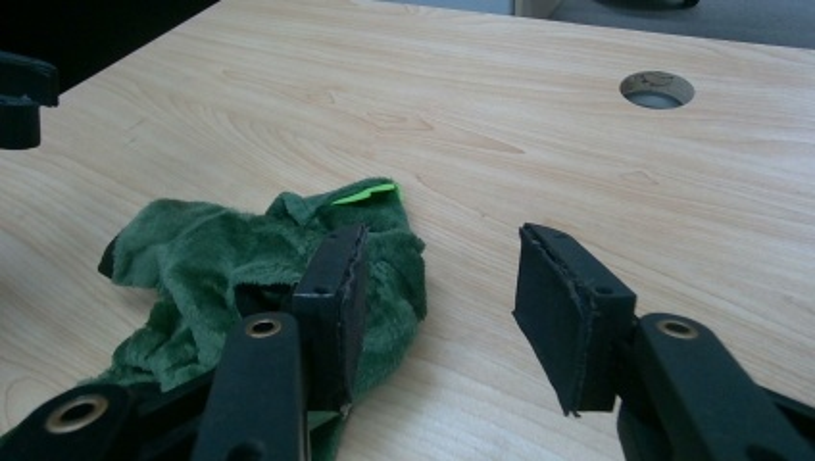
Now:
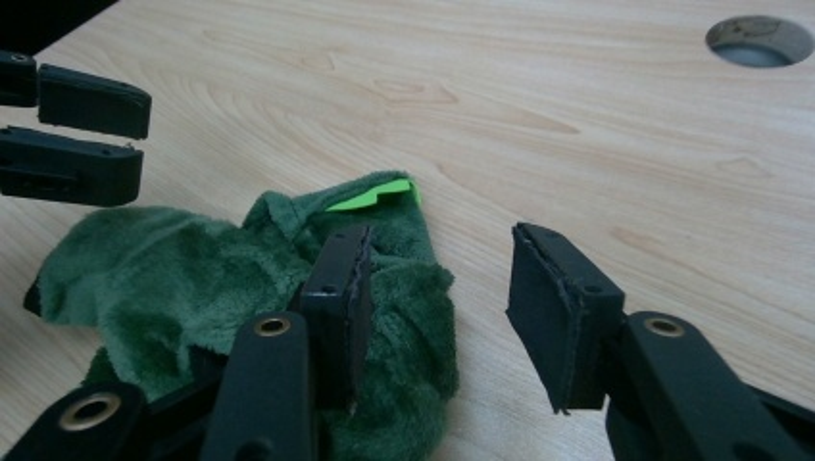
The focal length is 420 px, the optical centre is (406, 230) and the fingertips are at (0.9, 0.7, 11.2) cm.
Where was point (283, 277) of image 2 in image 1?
[303, 242]
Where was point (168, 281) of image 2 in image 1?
[215, 247]
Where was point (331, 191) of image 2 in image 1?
[334, 191]
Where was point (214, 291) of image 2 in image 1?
[250, 254]
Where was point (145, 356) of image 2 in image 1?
[202, 295]
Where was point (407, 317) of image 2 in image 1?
[392, 264]
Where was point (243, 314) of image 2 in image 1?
[274, 265]
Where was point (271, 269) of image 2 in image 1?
[293, 239]
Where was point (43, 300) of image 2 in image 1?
[116, 264]
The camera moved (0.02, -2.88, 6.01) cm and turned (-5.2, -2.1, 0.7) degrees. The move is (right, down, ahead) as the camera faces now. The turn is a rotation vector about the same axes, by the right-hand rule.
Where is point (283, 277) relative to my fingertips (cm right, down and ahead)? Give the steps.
Match in image 1: (303, 242)
Lens distortion: small
Without the rotation = (303, 242) rotated by (5.2, 2.1, -0.7) degrees = (319, 205)
Disparity in y = 205 - 277 = -72 px
Pixels from centre = 205 - 230 = -25 px
Depth = (focal length × move down - pixels from centre × move ahead) / disparity = (420 × (-2.88) - (-25) × 6.01) / (-72) = (-1209.6 - (-150.25)) / (-72) = -1059.35 / (-72) = 14.7 cm
Right of the camera = (x - centre x) × depth / focal length = (283 - 406) × 14.7 / 420 = -4.3 cm
Down from the camera = (y - centre y) × depth / focal length = (277 - 230) × 14.7 / 420 = 1.6 cm
From the fingertips = (right, down, depth) - fingertips = (-4.3, 1.6, 14.7) - (0.9, 0.7, 11.2) = (-5.2, 0.9, 3.5) cm
Between the fingers? no
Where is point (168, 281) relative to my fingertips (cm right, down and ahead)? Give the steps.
Match in image 1: (215, 247)
Lens distortion: small
Without the rotation = (215, 247) rotated by (5.2, 2.1, -0.7) degrees = (233, 211)
Disparity in y = 211 - 281 = -70 px
Pixels from centre = 211 - 230 = -19 px
Depth = (focal length × move down - pixels from centre × move ahead) / disparity = (420 × (-2.88) - (-19) × 6.01) / (-70) = (-1209.6 - (-114.19)) / (-70) = -1095.41 / (-70) = 15.6 cm
Right of the camera = (x - centre x) × depth / focal length = (168 - 406) × 15.6 / 420 = -8.8 cm
Down from the camera = (y - centre y) × depth / focal length = (281 - 230) × 15.6 / 420 = 1.9 cm
From the fingertips = (right, down, depth) - fingertips = (-8.8, 1.9, 15.6) - (0.9, 0.7, 11.2) = (-9.7, 1.2, 4.4) cm
Between the fingers? no
